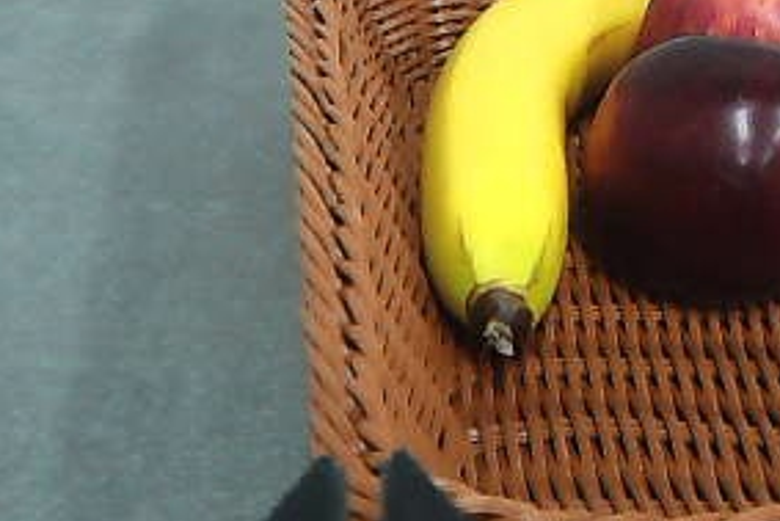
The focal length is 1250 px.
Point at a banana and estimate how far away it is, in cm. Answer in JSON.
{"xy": [544, 50], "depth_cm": 34.8}
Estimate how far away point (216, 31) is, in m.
0.47
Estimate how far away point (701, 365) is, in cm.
29.7
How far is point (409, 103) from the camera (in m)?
0.40
